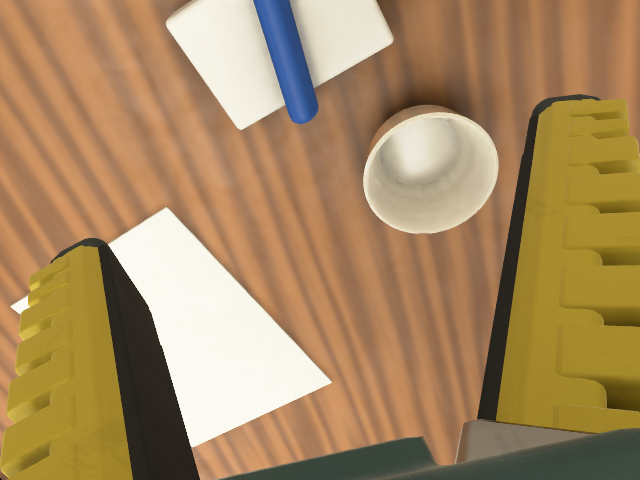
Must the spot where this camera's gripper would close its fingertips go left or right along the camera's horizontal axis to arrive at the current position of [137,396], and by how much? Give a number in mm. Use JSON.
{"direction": "left", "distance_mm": 30}

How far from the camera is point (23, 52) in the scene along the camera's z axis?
0.396 metres

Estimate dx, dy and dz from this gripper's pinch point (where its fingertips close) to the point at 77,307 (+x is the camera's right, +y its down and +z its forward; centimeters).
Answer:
(-5.1, 1.9, -2.8)

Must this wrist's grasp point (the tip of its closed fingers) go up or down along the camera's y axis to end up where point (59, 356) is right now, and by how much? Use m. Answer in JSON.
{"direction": "down", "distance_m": 0.027}

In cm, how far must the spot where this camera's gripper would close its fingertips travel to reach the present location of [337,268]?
37.5

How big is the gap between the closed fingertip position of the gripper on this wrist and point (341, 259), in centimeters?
36.9

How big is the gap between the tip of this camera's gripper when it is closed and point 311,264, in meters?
0.371

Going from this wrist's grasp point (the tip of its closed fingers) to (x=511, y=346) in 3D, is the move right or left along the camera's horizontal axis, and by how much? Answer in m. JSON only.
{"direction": "right", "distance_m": 0.025}

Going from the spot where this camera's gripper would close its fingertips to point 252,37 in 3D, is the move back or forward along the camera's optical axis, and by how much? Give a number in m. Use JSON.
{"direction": "forward", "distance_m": 0.226}

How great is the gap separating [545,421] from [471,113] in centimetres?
40.3

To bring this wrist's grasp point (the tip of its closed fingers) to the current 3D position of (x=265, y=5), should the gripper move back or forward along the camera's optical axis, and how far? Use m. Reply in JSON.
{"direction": "forward", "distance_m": 0.196}

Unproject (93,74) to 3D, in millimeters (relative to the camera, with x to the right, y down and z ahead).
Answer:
(-170, -124, 406)

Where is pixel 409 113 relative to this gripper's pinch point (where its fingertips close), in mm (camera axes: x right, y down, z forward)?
(64, -86, 249)

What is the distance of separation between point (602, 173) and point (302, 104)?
292 millimetres

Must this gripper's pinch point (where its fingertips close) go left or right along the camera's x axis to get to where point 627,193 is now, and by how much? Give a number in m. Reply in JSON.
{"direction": "right", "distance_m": 0.049}

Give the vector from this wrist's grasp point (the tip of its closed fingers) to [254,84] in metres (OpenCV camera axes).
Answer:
(-0.047, -0.105, 0.244)

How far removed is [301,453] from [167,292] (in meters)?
0.289

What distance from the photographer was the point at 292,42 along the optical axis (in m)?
0.352

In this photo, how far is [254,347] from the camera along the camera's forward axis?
0.563 metres

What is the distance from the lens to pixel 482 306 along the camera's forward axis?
21.50 inches
